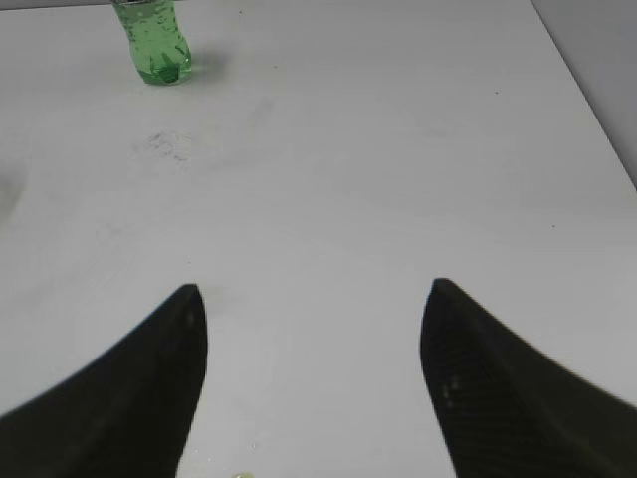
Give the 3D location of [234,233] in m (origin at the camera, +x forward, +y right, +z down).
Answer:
(0.411, -0.073, 0.011)

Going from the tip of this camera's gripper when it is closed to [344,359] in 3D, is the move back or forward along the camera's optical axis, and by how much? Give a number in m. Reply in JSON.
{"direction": "forward", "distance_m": 0.224}

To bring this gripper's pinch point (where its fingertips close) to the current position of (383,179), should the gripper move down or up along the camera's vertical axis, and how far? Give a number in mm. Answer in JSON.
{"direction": "up", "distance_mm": 63}

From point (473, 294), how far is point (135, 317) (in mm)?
255

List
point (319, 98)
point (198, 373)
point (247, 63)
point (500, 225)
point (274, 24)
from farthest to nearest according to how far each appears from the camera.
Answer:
point (274, 24) > point (247, 63) > point (319, 98) > point (500, 225) > point (198, 373)

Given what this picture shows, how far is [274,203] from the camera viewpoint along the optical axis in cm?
43.0

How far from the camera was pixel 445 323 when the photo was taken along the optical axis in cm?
10.6

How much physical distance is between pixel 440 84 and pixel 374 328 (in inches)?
11.42

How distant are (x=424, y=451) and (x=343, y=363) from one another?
0.244 ft

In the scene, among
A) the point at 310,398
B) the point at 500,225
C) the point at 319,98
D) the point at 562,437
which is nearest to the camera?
the point at 562,437

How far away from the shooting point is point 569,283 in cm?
37.7

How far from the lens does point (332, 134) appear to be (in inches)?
18.86

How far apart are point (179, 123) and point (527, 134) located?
0.34 m

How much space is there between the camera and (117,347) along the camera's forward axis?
0.09m

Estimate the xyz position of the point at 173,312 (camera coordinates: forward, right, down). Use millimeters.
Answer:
(99, -30, 19)

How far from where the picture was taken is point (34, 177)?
455 mm

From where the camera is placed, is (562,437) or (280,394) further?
(280,394)

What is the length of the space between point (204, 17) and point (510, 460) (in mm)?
628

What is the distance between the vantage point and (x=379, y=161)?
45.7 centimetres

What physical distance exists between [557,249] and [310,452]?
24.7 cm

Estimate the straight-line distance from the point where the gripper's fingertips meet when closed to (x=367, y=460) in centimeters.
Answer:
22.6

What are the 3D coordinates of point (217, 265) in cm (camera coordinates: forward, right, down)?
(39.3, -8.3, 3.6)

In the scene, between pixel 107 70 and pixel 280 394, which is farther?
pixel 107 70

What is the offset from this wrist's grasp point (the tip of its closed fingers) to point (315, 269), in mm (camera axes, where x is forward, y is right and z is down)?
(268, -3, 13)

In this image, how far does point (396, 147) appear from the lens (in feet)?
1.53

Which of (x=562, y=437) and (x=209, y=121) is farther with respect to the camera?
(x=209, y=121)

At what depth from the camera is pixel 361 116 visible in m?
0.49
